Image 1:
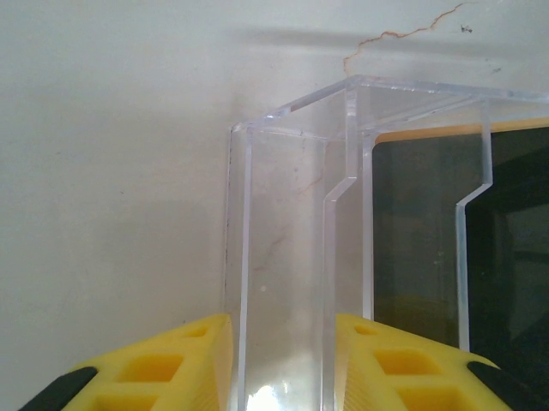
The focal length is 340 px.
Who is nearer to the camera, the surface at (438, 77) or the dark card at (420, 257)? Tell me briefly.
The dark card at (420, 257), I think.
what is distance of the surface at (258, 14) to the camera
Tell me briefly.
11.9 centimetres from the camera.
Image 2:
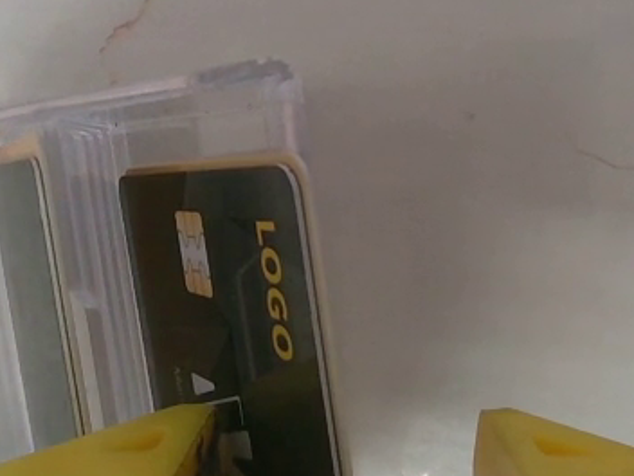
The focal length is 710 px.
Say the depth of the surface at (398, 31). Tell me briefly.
The depth is 12.9 centimetres.
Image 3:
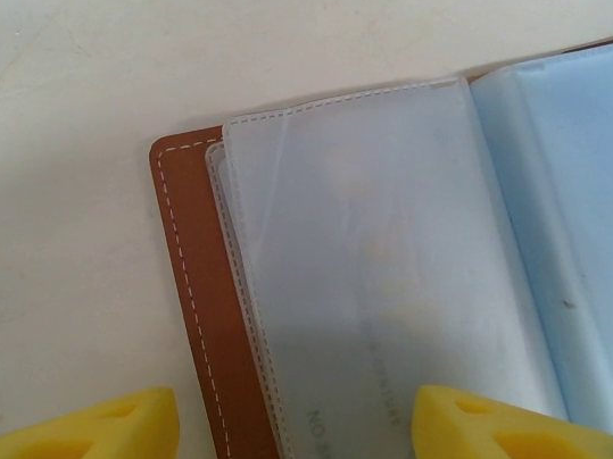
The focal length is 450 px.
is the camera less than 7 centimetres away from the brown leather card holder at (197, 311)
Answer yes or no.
no
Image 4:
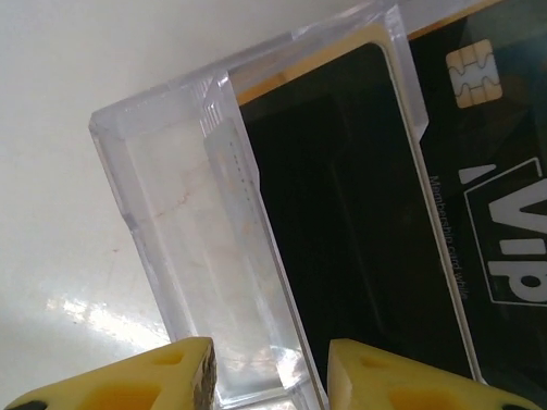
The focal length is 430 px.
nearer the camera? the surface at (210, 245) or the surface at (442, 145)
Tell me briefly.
That would be the surface at (442, 145).
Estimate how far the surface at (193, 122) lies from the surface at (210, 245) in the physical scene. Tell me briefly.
Roughly 4.1 centimetres.
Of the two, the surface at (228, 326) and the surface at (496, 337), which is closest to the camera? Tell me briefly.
The surface at (496, 337) is closer to the camera.
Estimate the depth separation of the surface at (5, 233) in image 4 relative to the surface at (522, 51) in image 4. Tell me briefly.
Approximately 7.9 centimetres.
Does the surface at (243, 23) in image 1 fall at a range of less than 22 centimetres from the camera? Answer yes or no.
yes
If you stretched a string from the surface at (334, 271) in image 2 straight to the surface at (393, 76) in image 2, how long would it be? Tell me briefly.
About 3.9 centimetres apart.
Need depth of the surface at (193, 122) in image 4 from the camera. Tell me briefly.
Maybe 13.8 centimetres.
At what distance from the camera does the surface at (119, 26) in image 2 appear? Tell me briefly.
The camera is 14.3 centimetres from the surface at (119, 26) in image 2.
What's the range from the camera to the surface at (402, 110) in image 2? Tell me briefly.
13.1 centimetres.
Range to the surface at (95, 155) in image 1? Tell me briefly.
Close to 9.8 centimetres.
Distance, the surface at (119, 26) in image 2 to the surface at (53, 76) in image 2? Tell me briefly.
Estimated: 1.9 centimetres.
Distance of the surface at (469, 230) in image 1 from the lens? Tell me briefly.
It's roughly 9.7 centimetres from the lens.
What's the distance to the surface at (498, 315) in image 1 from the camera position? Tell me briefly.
It's roughly 9.2 centimetres from the lens.
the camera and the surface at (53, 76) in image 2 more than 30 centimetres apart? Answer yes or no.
no
